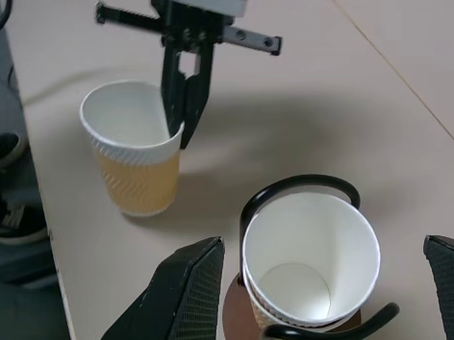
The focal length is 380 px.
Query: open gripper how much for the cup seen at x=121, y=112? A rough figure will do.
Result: 6 centimeters
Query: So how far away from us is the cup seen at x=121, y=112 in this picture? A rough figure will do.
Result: 28 centimeters
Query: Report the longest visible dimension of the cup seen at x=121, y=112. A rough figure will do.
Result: 10 centimeters
